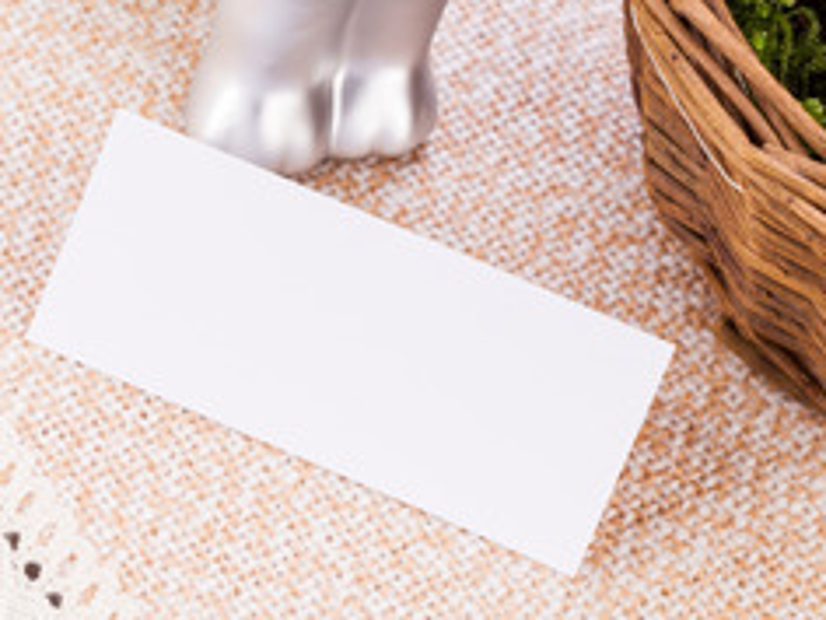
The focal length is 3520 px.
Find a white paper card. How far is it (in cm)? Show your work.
Pixel: (348, 345)
Edge pixels: (75, 218), (621, 464)
Apparent size = sqrt((621 - 75)^2 + (464 - 218)^2) = 599 px
True size: about 8.0 cm
Depth = focal length * true size / apparent size = 3520 * 8.0 / 599 = 47.0 cm
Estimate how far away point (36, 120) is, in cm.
50.4
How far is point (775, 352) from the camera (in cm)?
48.1
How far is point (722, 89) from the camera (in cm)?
44.0
